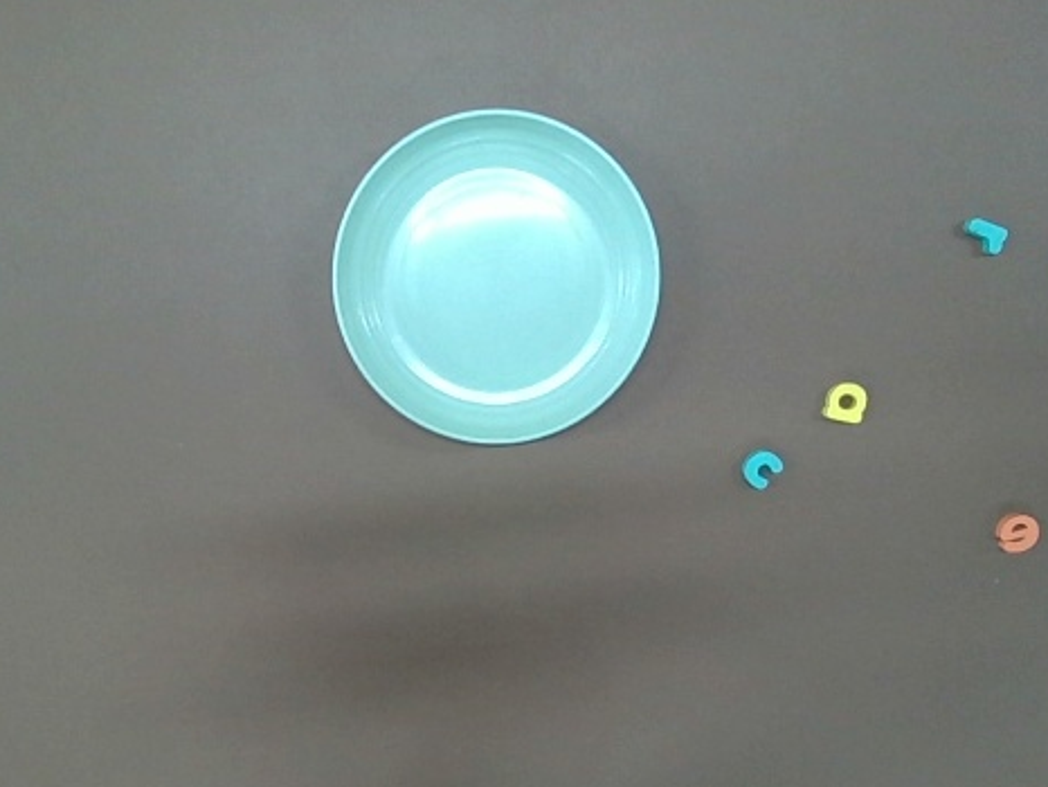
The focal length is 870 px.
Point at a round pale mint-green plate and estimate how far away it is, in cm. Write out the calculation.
Location: (498, 259)
Endpoints: (495, 111), (495, 444)
Size in the image = 444 - 111 = 333 px
True size ≈ 19.7 cm
Depth = focal length * true size / size in the image = 870 * 19.7 / 333 = 51.5 cm
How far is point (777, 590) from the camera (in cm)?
59.2
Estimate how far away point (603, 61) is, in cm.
51.9
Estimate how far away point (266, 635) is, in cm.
60.0
